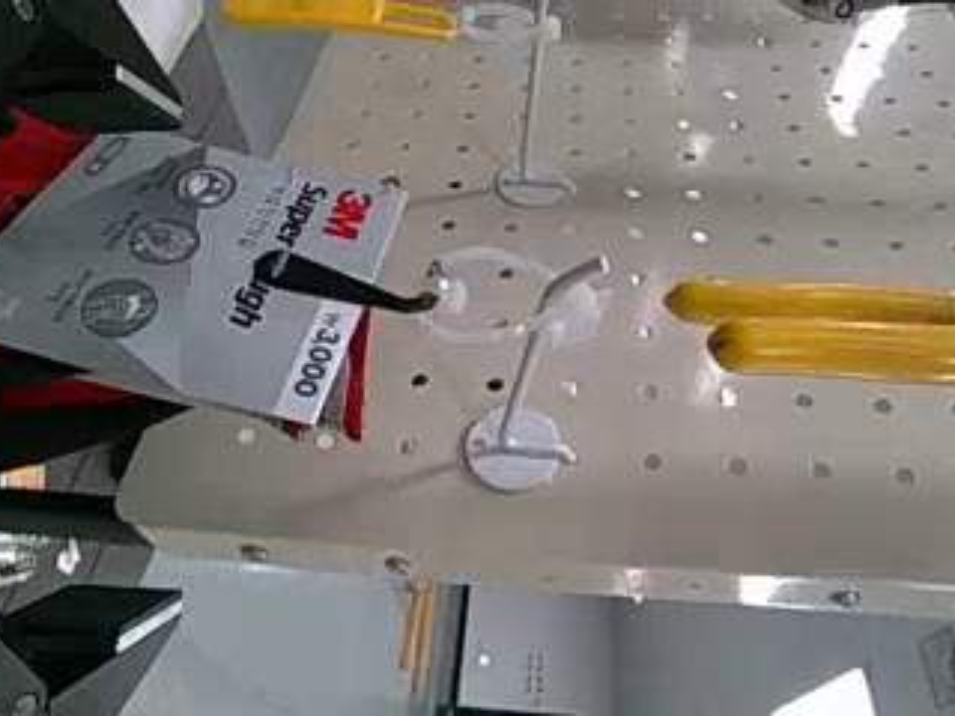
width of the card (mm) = 84
